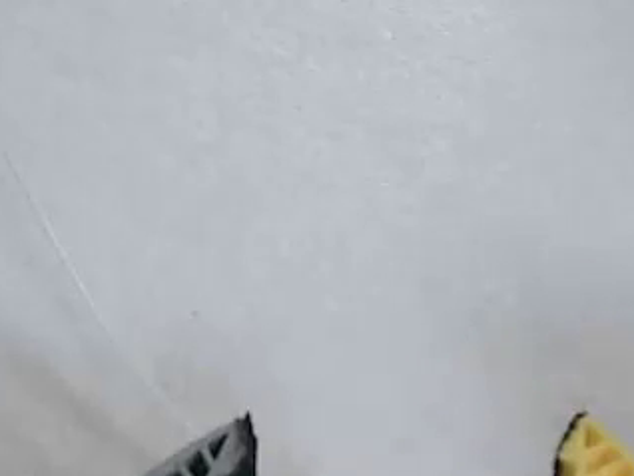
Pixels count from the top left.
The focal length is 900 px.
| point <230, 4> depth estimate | 319 mm |
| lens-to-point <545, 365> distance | 236 mm |
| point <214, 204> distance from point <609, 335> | 117 mm |
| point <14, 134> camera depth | 274 mm |
